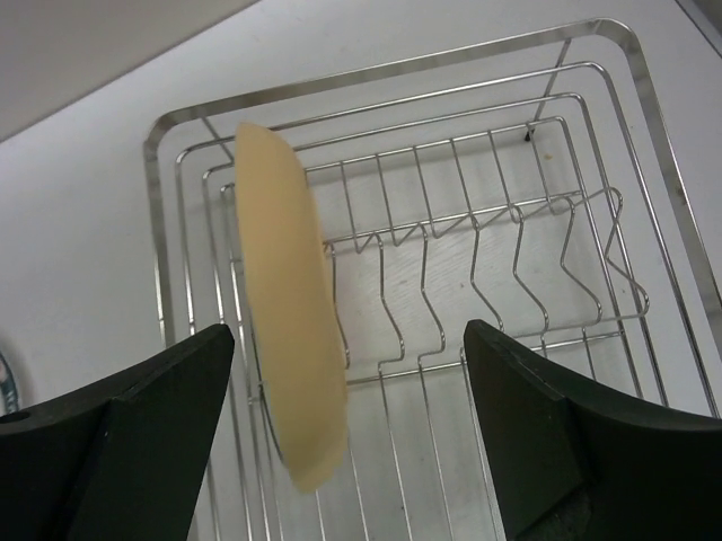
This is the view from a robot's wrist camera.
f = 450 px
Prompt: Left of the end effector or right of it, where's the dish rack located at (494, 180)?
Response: right

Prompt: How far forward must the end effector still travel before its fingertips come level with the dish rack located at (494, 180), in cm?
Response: 21.1

